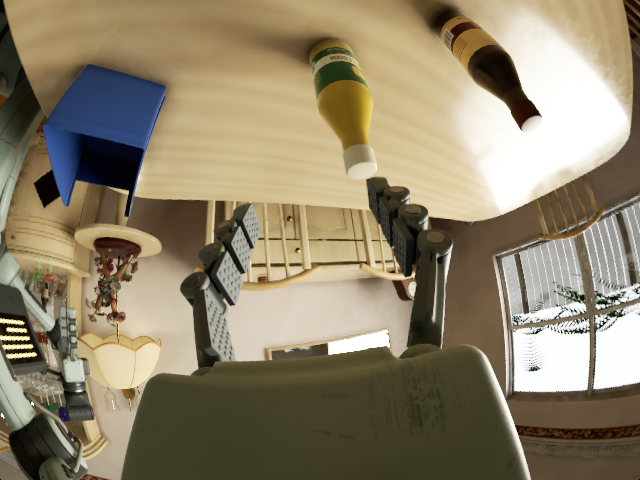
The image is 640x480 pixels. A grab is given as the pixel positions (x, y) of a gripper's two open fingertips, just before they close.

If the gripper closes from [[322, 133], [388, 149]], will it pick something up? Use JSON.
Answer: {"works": true}

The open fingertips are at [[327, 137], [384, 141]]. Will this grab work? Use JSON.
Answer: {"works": true}

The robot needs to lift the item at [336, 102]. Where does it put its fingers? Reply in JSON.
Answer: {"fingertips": [[322, 142], [386, 140]]}

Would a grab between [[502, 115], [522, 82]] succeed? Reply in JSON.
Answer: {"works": true}

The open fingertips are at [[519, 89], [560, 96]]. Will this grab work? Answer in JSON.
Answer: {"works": false, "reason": "finger_hits_object"}

